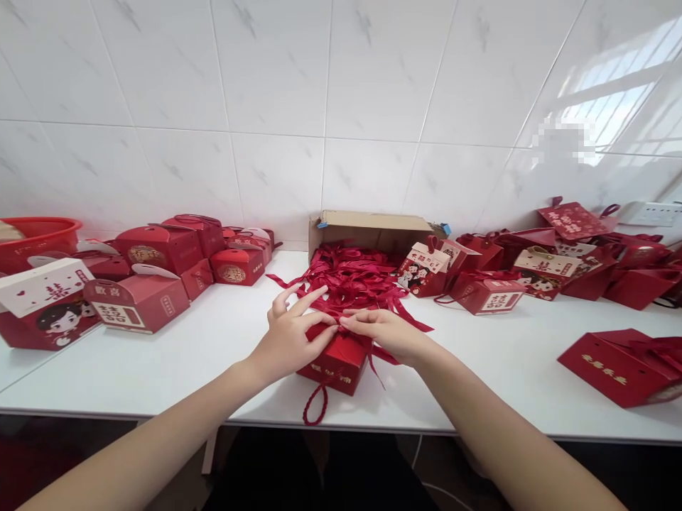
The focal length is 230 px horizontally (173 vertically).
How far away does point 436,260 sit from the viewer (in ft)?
1.75

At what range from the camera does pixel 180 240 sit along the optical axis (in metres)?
0.42

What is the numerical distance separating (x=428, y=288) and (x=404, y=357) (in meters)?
0.32

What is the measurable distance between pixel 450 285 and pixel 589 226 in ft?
1.61

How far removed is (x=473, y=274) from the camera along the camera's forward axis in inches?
20.40

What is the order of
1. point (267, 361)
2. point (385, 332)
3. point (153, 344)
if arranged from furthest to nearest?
point (153, 344) > point (385, 332) > point (267, 361)

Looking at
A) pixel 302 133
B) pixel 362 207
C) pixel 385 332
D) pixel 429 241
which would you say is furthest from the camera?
pixel 362 207

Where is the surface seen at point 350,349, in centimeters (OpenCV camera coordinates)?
(1.2, 15.6, 28.1)

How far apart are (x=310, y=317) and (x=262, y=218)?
57.8cm

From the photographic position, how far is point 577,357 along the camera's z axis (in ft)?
1.21

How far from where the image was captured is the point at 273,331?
0.27 m

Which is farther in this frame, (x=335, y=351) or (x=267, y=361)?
(x=335, y=351)

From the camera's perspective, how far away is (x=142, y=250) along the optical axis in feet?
1.29

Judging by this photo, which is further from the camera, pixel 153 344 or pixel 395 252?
pixel 395 252

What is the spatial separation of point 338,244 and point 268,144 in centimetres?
42.5

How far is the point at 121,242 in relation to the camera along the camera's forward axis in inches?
15.33

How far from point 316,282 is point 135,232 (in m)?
0.37

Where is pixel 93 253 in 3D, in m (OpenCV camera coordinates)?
(-0.559, -0.005, 0.489)

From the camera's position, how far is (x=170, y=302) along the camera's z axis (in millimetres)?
404

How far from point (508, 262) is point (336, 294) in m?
0.65

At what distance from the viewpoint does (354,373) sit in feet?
0.89

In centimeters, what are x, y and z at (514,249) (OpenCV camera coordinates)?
(57.7, -2.4, 76.5)

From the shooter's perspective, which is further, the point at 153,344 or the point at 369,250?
the point at 369,250
